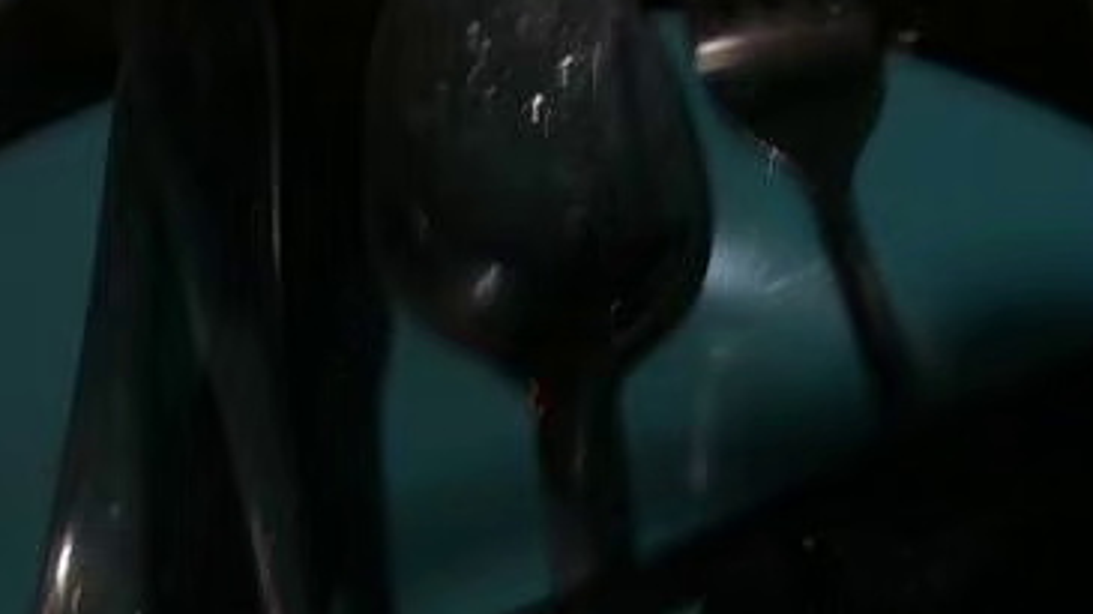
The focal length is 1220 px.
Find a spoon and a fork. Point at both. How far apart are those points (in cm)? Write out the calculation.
Spoon: pixel (534, 157), depth ~ 13.8 cm
Fork: pixel (798, 64), depth ~ 15.0 cm
Gap across the image ~ 3.4 cm
Depth gap = 15.0 - 13.8 = 1.2 cm
Distance = sqrt(gap across the image**2 + depth gap**2) = sqrt(3.4**2 + 1.2**2) = 3.6 cm
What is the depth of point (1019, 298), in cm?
14.4
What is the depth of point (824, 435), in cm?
14.7
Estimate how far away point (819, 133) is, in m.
0.149
